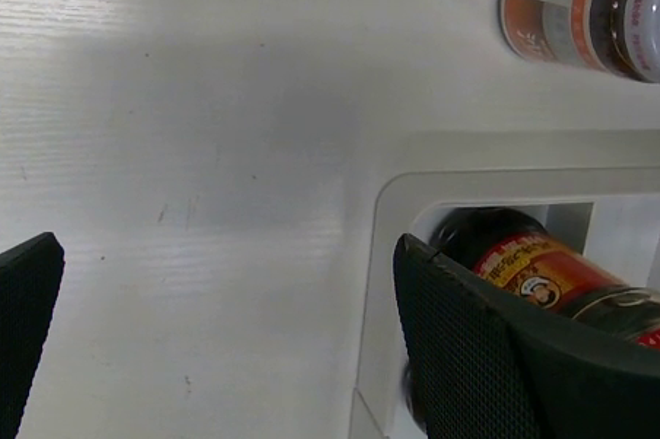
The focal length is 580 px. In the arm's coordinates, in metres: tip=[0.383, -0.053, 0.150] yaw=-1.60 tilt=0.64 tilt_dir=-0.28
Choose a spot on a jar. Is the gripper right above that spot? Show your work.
Jar: pixel (618, 2)
Going straight down, the gripper lands at: (184, 140)
Gap right in the image ~ 0.156 m
Gap up in the image ~ 0.065 m
Image right, in the arm's axes = (cos(yaw), sin(yaw)) = (cos(-1.60), sin(-1.60)) = (-0.029, -1.000)
Image up, in the arm's axes = (-sin(yaw), cos(yaw)) = (1.000, -0.029)
Move = gap right * image right + gap up * image up = 0.156 * (-0.029, -1.000) + 0.065 * (1.000, -0.029) = (0.060, -0.158) m
Target = tip + move = (0.383, -0.053) + (0.060, -0.158) = (0.443, -0.211) m
Length of the move = sqrt(0.060**2 + (-0.158)**2) = 0.169 m
Lined up (within 0.02 m)? 0.169 >= 0.02, so no
